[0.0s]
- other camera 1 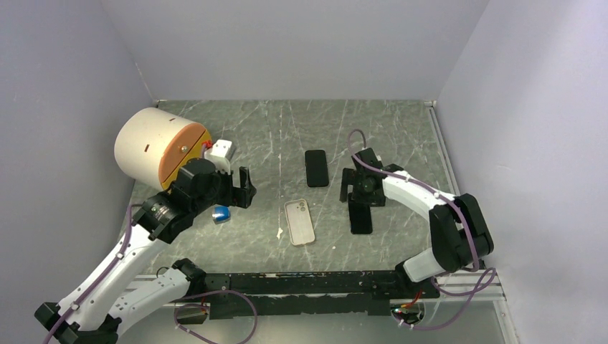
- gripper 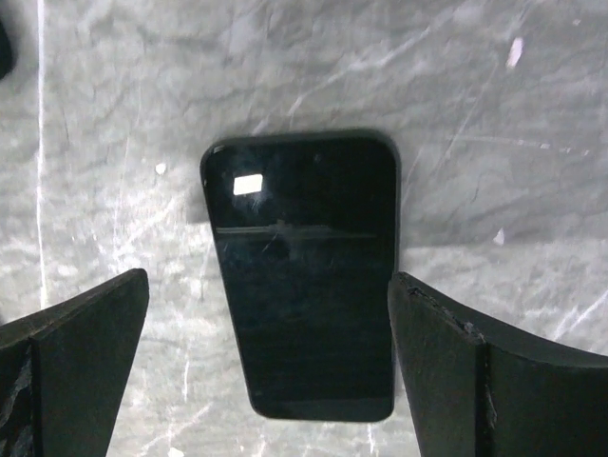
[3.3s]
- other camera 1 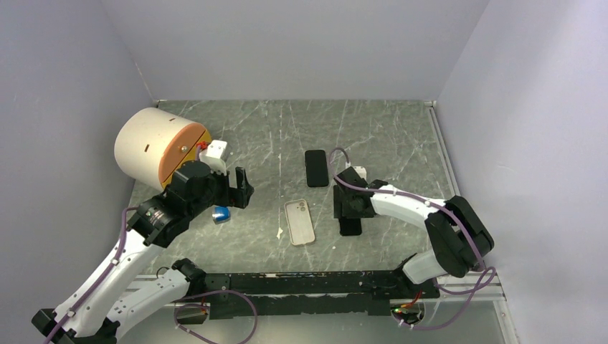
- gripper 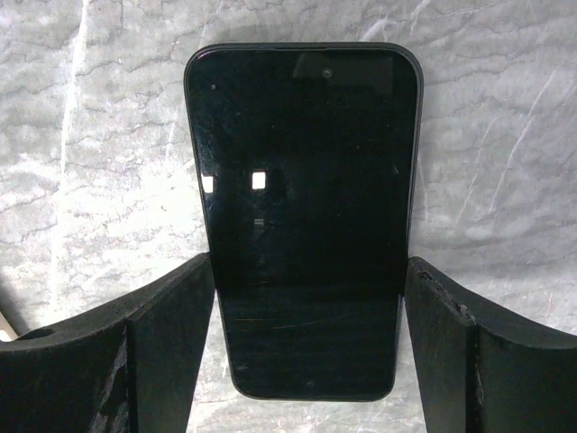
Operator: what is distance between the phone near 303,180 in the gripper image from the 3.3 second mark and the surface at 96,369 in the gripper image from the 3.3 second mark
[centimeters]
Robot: Around 8 centimetres, point to point.
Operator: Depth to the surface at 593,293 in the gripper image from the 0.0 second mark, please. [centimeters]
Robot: Around 17 centimetres.
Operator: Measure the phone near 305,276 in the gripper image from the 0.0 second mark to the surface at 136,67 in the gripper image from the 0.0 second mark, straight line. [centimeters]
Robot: My estimate is 10 centimetres.
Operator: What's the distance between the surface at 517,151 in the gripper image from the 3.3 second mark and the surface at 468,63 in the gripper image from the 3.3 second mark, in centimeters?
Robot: It's about 3 centimetres.
